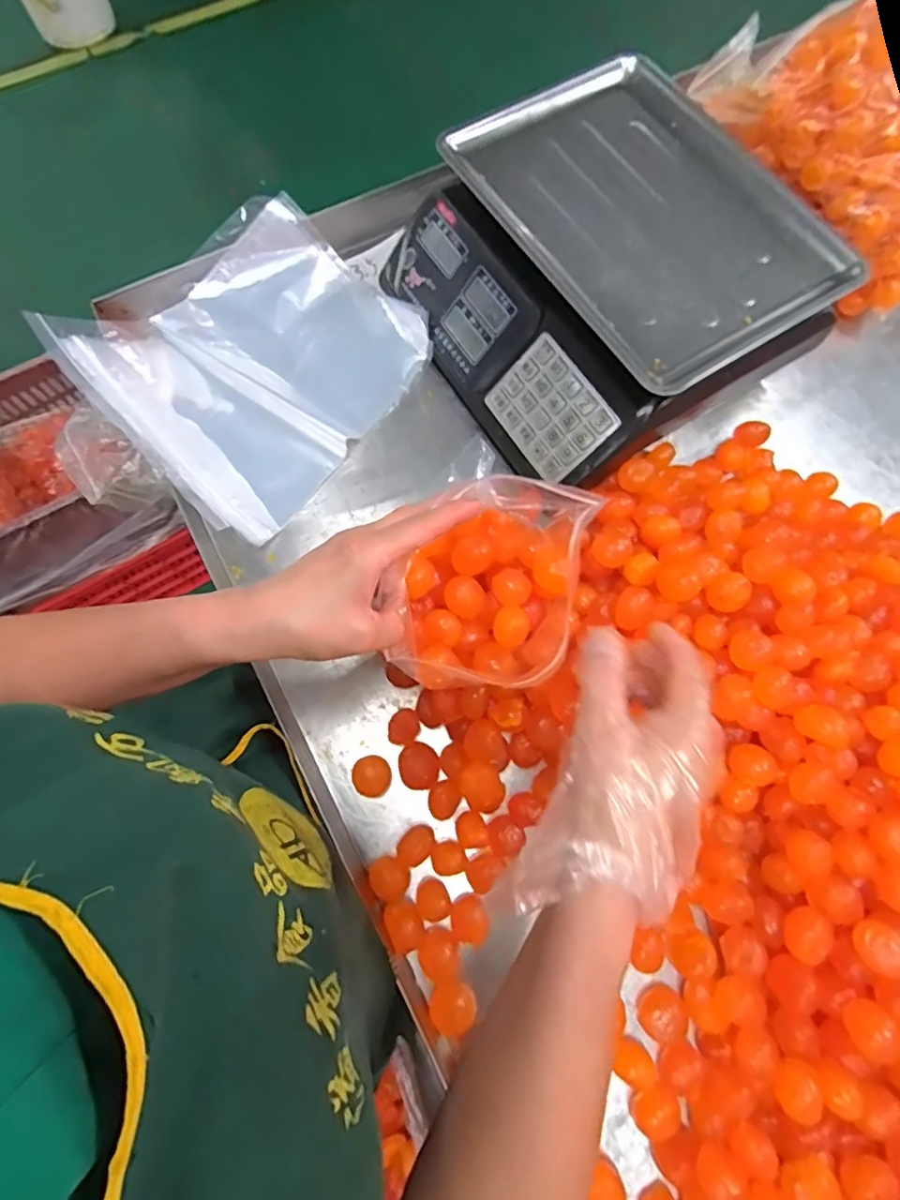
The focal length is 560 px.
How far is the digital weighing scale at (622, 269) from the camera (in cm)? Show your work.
Edges: (441, 377), (763, 165)
Physical span ≈ 37.9 cm
Apparent span = √((763 - 441)² + (377 - 165)²) = 386 px
Depth = focal length · physical span / apparent span = 560 · 37.9 / 386 = 55.0 cm
